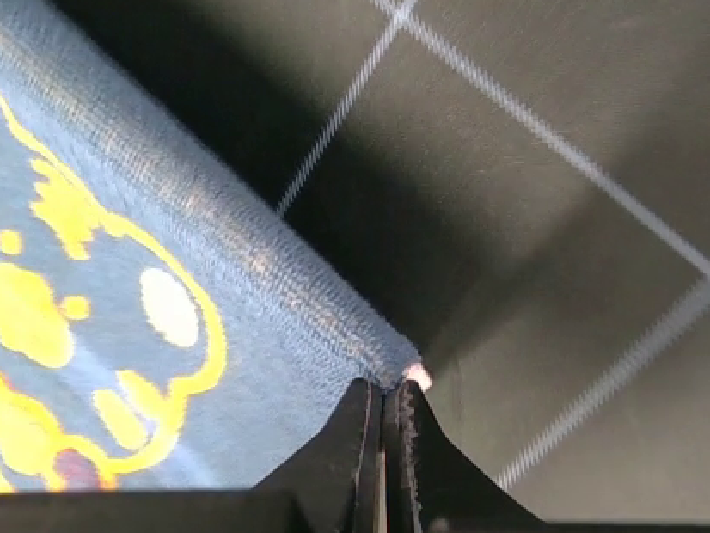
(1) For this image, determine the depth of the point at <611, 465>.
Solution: Around 180 millimeters
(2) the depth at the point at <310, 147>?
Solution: Around 198 millimeters
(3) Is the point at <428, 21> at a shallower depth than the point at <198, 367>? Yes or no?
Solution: Yes
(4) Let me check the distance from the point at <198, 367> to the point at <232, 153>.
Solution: Around 66 millimeters
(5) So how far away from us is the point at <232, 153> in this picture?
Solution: Around 210 millimeters
